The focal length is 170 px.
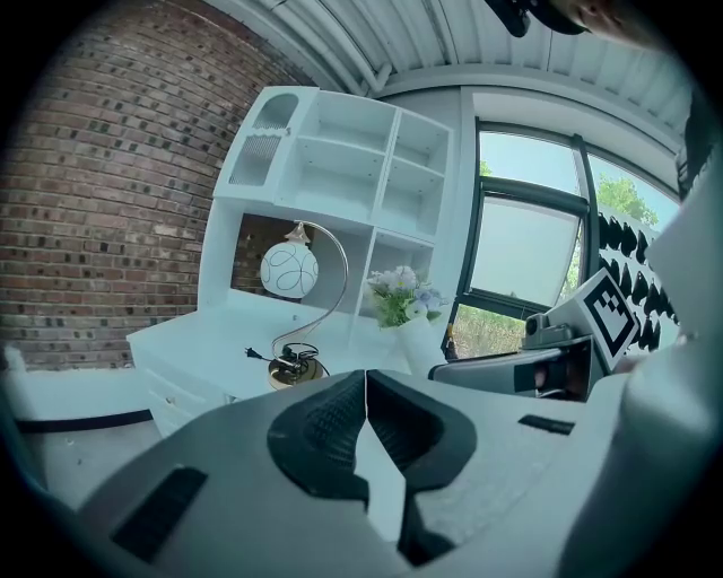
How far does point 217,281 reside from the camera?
698 mm

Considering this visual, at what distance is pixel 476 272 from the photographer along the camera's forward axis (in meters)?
1.077

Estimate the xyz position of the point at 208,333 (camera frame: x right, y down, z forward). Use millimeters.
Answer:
(-553, 165, 474)

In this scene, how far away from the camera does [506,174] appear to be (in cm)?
91.6

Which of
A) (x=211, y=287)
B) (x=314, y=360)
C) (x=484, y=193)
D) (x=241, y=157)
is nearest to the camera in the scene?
(x=314, y=360)

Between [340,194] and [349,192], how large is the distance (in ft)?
0.164

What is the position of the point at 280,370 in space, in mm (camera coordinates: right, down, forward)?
(-216, 218, 394)

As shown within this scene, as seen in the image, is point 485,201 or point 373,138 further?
point 485,201

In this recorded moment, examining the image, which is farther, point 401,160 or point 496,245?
point 496,245

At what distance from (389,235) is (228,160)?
78.2cm

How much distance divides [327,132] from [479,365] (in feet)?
3.987

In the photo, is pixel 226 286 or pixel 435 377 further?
pixel 226 286

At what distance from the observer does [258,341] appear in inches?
21.38

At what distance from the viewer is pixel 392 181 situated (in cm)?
81.0

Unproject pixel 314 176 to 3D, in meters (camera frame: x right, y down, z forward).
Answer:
(-0.266, -0.604, 0.814)

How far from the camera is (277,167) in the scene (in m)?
0.556

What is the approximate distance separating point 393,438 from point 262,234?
49.03 inches

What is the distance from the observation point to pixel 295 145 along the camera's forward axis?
1.886ft

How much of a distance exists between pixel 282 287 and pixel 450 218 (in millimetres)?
877

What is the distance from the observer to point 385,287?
0.398m

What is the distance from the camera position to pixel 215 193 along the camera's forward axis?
0.532 m

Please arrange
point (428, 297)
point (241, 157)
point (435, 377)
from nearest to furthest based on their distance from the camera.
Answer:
point (435, 377), point (428, 297), point (241, 157)

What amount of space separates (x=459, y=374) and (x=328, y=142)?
0.865m
